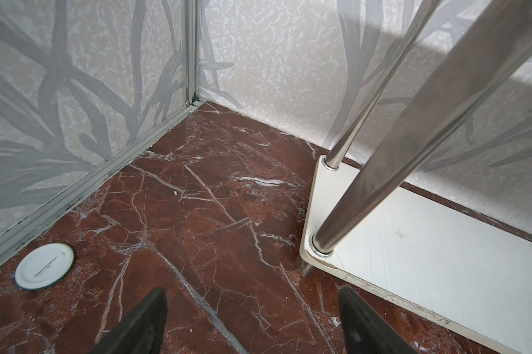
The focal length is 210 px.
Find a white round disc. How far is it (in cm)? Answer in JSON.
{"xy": [45, 261], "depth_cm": 22.5}
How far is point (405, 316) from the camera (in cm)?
28.2
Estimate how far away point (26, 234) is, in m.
0.266
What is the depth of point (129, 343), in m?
0.068
